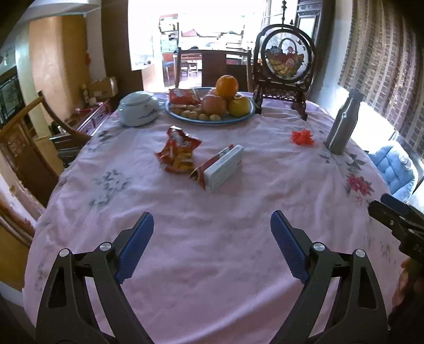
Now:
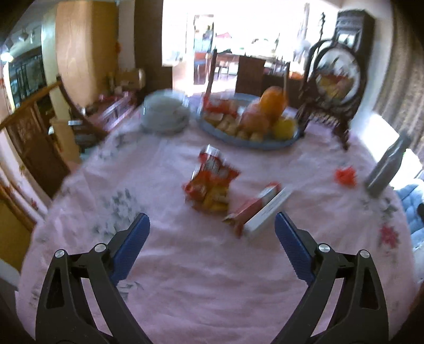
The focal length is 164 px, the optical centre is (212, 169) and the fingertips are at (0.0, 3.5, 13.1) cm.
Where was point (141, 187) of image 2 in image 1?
[125, 165]
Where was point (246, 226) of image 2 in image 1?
[205, 173]
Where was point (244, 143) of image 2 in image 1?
[206, 122]
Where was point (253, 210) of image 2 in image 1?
[211, 163]
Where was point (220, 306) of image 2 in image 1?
[196, 243]
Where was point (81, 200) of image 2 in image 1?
[77, 184]
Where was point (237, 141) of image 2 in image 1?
[199, 121]
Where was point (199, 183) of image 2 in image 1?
[168, 151]
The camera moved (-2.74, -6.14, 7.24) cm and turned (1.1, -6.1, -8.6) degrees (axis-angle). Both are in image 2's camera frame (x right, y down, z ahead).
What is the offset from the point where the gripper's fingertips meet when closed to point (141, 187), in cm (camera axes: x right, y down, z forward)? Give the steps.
Match in image 1: (125, 165)
Lens distortion: too large to triangulate
Estimated depth ≈ 27.5 cm
Right of the camera ≈ -12.9 cm
Down from the camera ≈ 3.3 cm
Offset = (right, down, depth) - fingertips = (-12.9, 3.3, 27.5) - (0.0, 3.5, 13.1) = (-12.9, -0.2, 14.4) cm
If I closed now, would that point be between the fingertips? no
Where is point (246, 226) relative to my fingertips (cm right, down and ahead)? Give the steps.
Match in image 1: (205, 173)
Lens distortion: too large to triangulate
Estimated depth ≈ 19.6 cm
Right of the camera ≈ 4.4 cm
Down from the camera ≈ 7.3 cm
Offset = (right, down, depth) - fingertips = (4.4, 7.3, 19.6) - (0.0, 3.5, 13.1) = (4.4, 3.8, 6.5) cm
If I closed now, would that point be between the fingertips? no
